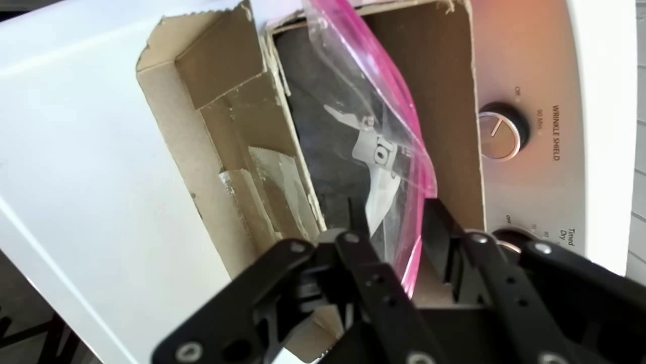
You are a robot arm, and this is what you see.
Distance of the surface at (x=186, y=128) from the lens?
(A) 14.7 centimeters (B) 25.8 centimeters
(B) 25.8 centimeters
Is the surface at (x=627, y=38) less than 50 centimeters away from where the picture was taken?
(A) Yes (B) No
(A) Yes
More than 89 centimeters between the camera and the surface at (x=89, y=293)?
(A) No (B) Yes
(A) No
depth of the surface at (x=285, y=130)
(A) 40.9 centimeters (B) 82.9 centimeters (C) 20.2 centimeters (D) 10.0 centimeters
(C) 20.2 centimeters
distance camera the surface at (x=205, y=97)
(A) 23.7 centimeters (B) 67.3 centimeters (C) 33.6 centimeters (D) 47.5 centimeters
(A) 23.7 centimeters
